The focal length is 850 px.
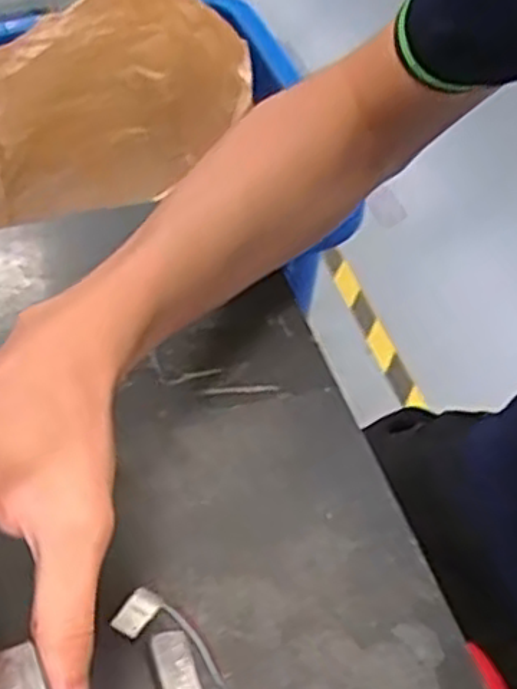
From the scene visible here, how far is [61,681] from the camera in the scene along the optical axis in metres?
0.24

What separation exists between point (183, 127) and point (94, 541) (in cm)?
93.0

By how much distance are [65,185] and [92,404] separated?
878 mm

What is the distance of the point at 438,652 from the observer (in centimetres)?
33.6

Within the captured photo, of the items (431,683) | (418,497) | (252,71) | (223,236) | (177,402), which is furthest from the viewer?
(252,71)

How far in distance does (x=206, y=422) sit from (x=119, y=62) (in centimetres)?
73.5

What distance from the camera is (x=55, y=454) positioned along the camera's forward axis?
0.26 m

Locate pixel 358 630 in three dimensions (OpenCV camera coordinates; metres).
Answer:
(0.040, 0.115, 0.341)

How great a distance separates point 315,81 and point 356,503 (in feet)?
0.72

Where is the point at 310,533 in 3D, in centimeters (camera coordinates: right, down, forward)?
(2.2, 8.1, 36.7)

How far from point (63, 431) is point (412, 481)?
1.105ft

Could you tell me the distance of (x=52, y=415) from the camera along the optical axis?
0.878ft

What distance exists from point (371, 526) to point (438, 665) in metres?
0.06

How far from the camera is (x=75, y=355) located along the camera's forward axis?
0.29 m

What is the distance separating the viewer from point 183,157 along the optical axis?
1152 millimetres

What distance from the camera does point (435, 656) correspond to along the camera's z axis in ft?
1.10

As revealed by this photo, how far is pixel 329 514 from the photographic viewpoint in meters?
0.37

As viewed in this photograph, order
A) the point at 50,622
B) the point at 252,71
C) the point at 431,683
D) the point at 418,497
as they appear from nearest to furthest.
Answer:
the point at 50,622, the point at 431,683, the point at 418,497, the point at 252,71

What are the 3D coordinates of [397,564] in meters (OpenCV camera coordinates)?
(0.058, 0.093, 0.361)

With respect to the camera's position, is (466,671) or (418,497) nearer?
(466,671)

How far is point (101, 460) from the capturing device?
271mm

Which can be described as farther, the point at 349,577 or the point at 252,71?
the point at 252,71

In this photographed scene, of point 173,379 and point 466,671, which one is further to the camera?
point 173,379
